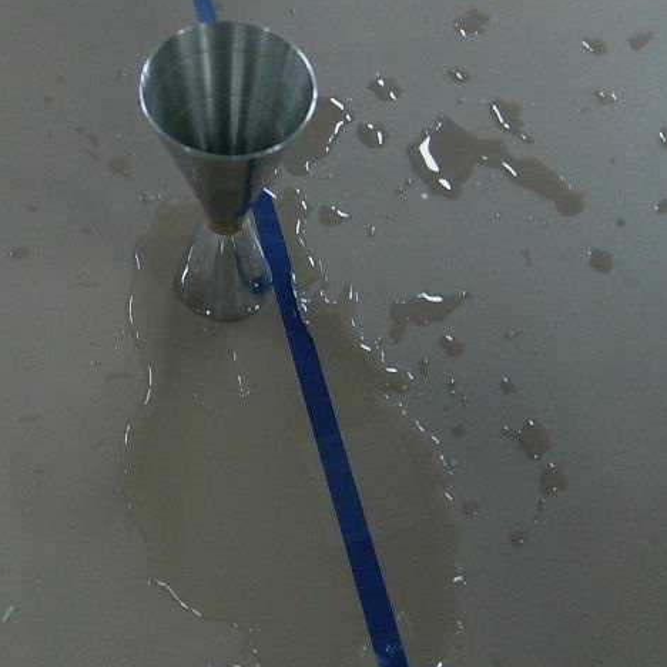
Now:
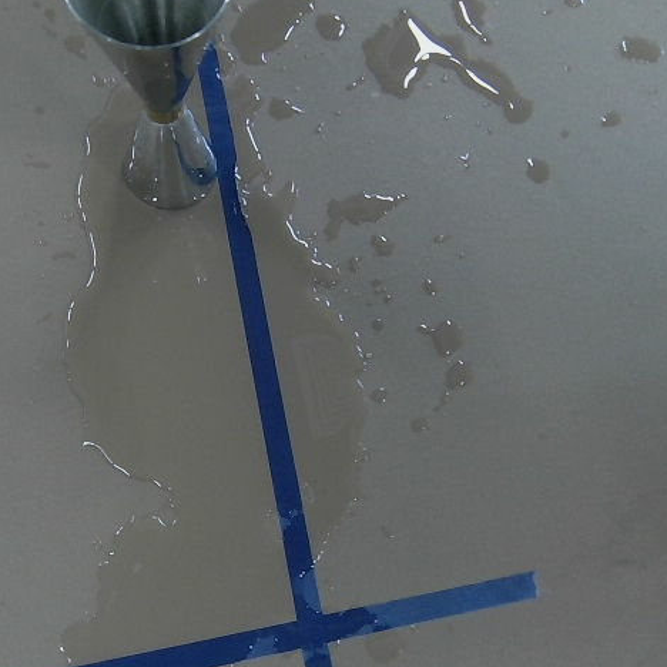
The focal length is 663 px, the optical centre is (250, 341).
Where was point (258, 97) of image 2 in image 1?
[306, 206]
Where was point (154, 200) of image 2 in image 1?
[208, 312]
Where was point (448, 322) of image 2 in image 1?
[531, 423]
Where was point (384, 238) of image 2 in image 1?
[451, 338]
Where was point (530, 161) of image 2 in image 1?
[591, 252]
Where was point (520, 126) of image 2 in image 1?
[575, 218]
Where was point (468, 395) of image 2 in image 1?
[566, 502]
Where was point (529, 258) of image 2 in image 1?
[606, 350]
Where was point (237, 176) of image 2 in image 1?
[294, 283]
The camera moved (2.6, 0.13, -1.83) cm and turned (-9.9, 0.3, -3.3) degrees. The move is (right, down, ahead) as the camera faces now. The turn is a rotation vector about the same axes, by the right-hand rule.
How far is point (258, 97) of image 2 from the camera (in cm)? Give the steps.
In image 1: (306, 206)
Lens distortion: small
Corrected for the turn = (306, 206) rotated by (9.9, -0.3, 3.3) degrees = (317, 85)
Parallax in x = 317 − 258 = 59 px
Pixels from centre = 317 − 250 = 67 px
Depth = (focal length × move right − pixels from centre × move ahead) / parallax = (663 × 2.6 − 67 × (-1.83)) / 59 = (1723.8 − (-122.61)) / 59 = 1846.41 / 59 = 31.3 cm
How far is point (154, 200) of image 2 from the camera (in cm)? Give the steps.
In image 1: (208, 312)
Lens distortion: small
Corrected for the turn = (208, 312) rotated by (9.9, -0.3, 3.3) degrees = (209, 193)
Parallax in x = 209 − 154 = 55 px
Pixels from centre = 209 − 250 = -41 px
Depth = (focal length × move right − pixels from centre × move ahead) / parallax = (663 × 2.6 − (-41) × (-1.83)) / 55 = (1723.8 − 75.03) / 55 = 1648.77 / 55 = 30.0 cm
